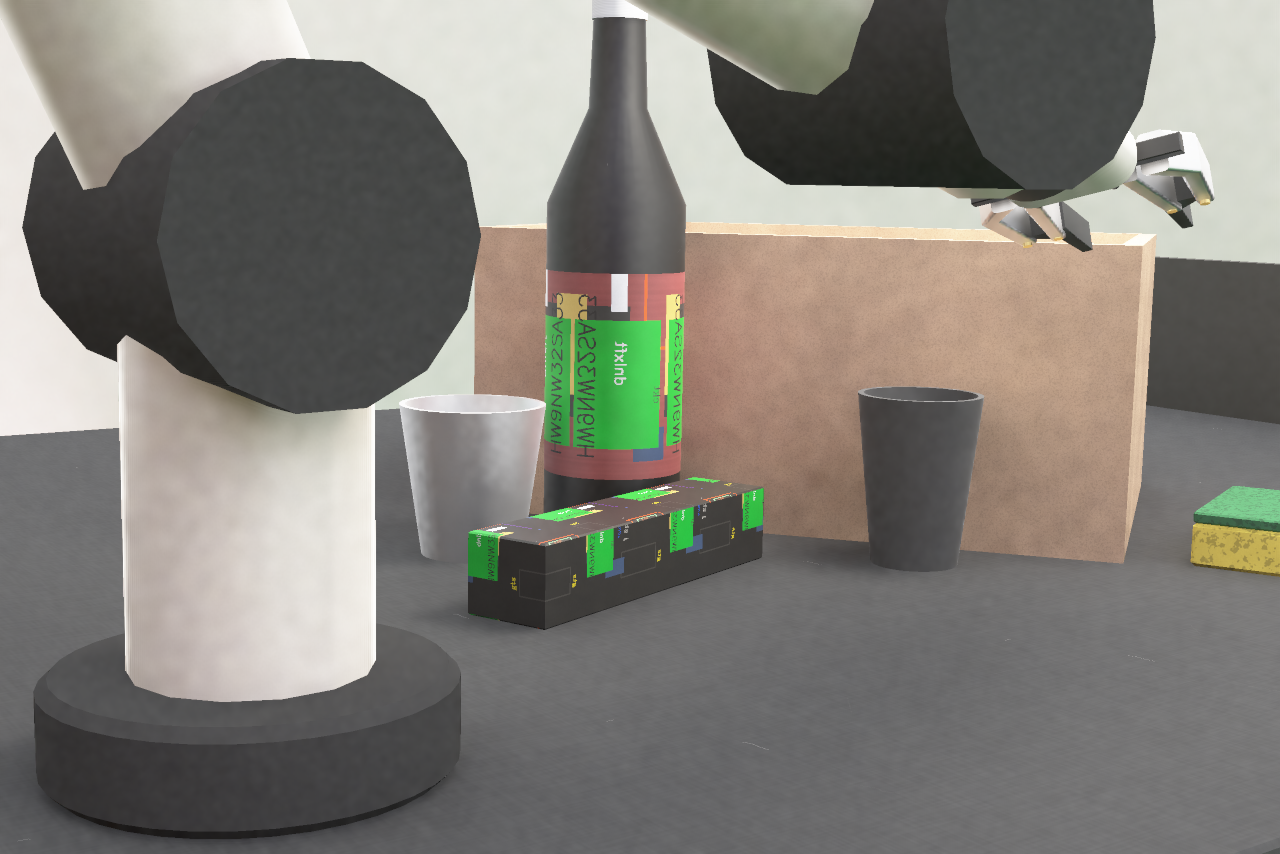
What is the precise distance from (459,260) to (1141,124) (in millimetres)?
3190

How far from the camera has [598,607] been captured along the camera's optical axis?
786 millimetres

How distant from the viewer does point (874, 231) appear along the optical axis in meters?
1.18

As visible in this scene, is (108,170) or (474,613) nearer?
(108,170)

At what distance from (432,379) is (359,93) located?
161.94 inches

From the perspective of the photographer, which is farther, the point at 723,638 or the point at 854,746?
the point at 723,638

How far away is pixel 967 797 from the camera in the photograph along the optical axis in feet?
1.83

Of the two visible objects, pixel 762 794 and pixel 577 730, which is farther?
pixel 577 730

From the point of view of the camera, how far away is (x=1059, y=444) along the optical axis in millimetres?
914

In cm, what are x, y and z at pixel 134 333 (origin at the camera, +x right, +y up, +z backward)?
(-15.5, 2.9, -52.1)

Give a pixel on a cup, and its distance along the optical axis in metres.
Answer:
[469,465], 0.868 metres

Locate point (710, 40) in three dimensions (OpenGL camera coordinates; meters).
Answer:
(0.024, 0.129, -0.566)

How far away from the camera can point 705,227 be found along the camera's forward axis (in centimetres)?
121.8

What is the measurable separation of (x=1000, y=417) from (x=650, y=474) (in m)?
0.19

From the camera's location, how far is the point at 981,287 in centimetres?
91.6

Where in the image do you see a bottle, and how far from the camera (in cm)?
(614, 287), 89.3 cm

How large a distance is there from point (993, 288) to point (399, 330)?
1.556 ft

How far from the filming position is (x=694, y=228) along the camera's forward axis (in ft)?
4.00

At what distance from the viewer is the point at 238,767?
1.654 feet
